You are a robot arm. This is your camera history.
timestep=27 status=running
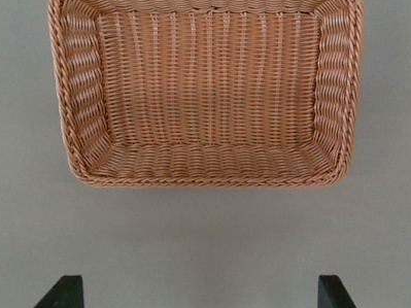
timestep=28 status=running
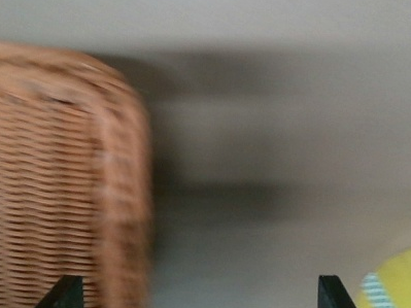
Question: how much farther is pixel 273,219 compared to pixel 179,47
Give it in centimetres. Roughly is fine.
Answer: Roughly 4 centimeters.

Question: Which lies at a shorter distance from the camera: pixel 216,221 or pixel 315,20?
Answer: Pixel 315,20.

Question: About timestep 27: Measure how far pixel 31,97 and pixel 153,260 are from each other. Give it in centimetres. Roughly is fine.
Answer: Roughly 29 centimeters.

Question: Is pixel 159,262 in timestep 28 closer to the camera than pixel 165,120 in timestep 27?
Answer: Yes.

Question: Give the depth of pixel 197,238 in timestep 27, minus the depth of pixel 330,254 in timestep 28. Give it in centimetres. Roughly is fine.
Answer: 31 centimeters.

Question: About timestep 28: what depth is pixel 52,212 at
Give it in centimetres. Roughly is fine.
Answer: Roughly 26 centimeters.

